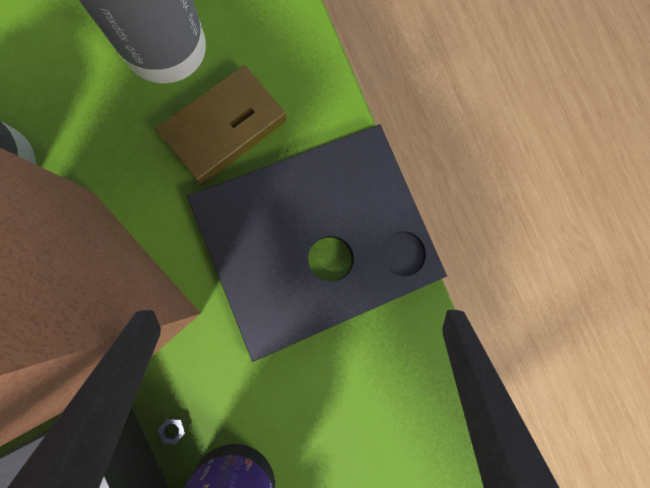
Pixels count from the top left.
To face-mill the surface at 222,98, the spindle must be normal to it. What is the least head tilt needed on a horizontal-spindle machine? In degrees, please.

approximately 90 degrees

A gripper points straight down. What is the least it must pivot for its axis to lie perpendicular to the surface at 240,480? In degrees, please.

approximately 90 degrees

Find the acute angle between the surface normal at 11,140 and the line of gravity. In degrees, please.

approximately 89 degrees

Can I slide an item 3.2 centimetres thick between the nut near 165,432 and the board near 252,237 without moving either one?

yes

